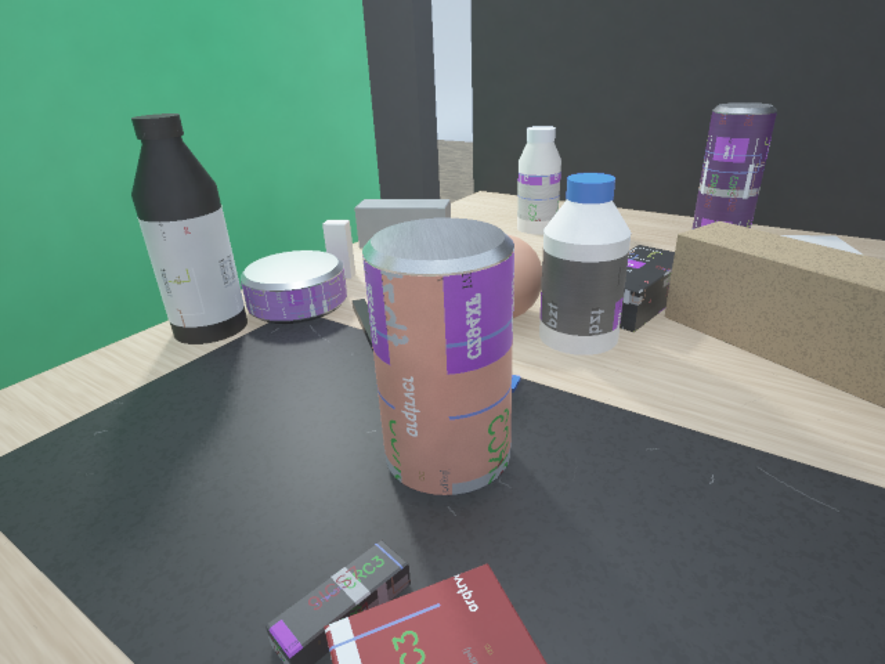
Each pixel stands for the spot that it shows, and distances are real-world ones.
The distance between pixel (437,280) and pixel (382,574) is 117 mm.
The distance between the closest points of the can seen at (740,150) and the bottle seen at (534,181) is 141 mm.
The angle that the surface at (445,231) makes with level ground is 0°.
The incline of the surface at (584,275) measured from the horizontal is 90°.
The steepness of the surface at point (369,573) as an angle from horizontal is 0°.
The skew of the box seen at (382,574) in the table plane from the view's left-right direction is 44°.
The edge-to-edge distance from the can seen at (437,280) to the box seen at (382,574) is 38 mm.
